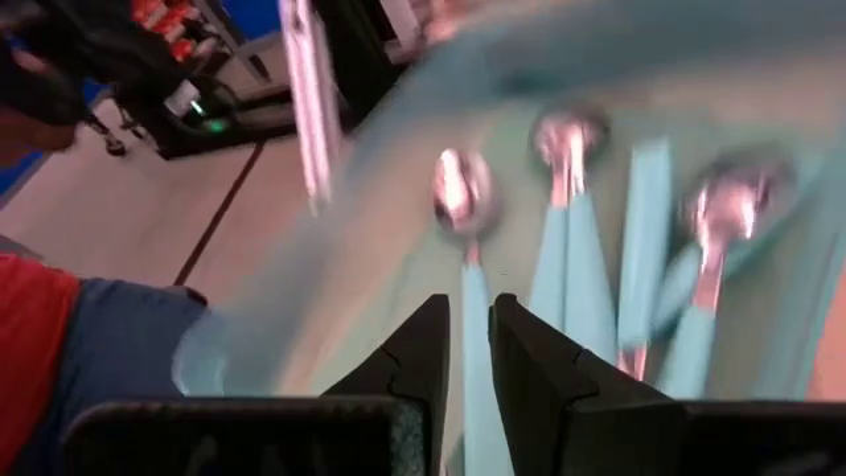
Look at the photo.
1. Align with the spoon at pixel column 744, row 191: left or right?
right
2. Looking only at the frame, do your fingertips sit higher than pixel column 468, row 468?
yes
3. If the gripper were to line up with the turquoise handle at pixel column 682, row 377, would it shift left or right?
right
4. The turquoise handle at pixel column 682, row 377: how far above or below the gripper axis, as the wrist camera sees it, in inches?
down: 1.6in
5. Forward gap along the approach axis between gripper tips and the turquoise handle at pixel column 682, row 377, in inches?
1.1in
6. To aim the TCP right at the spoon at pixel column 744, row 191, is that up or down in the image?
up
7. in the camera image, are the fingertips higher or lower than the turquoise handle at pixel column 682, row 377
higher
